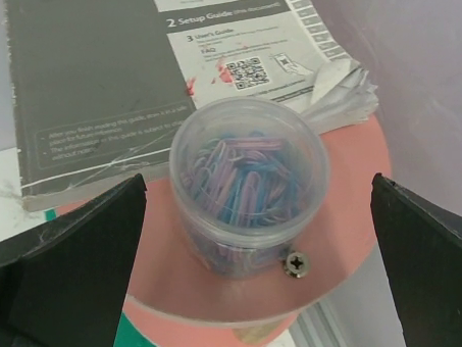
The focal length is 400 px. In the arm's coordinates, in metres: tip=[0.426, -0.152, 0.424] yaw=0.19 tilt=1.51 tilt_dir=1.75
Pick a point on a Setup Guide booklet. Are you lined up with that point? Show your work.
Setup Guide booklet: at (110, 30)
Spot straight below the gripper: (254, 195)
Gap right in the image ≈ -0.082 m
Gap up in the image ≈ 0.113 m
Image right, in the arm's axes = (cos(yaw), sin(yaw)) = (cos(0.19), sin(0.19)) = (0.982, 0.189)
Image up, in the arm's axes = (-sin(yaw), cos(yaw)) = (-0.189, 0.982)
Move = gap right × image right + gap up × image up = -0.082 × (0.982, 0.189) + 0.113 × (-0.189, 0.982) = (-0.102, 0.095) m
Goal = tip + move = (0.426, -0.152) + (-0.102, 0.095) = (0.324, -0.057) m
Distance to move = √((-0.102)² + 0.095²) = 0.139 m
Lined up (within 0.02 m)? 0.139 ≥ 0.02, so no
